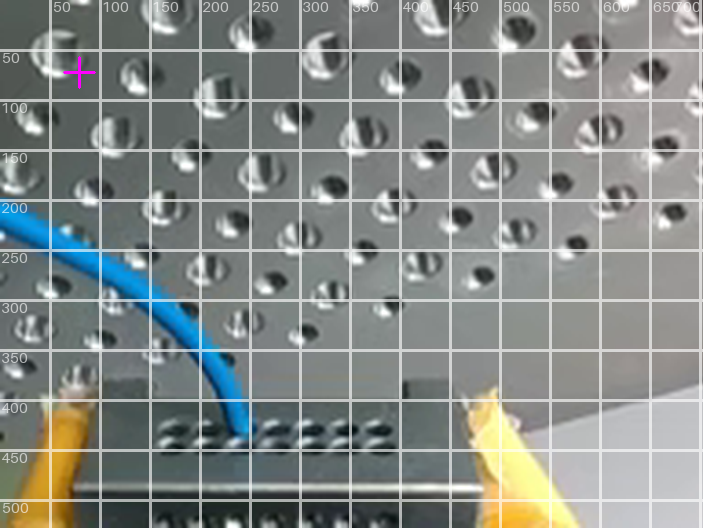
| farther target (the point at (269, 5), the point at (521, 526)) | the point at (269, 5) |
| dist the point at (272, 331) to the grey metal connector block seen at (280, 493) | 0.14 meters |
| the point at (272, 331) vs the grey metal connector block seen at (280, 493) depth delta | 0.13 meters |
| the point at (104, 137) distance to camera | 0.20 meters |
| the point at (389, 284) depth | 0.24 meters |
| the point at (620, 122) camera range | 0.21 meters |
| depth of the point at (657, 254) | 0.24 meters |
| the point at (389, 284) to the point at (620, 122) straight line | 0.06 meters |
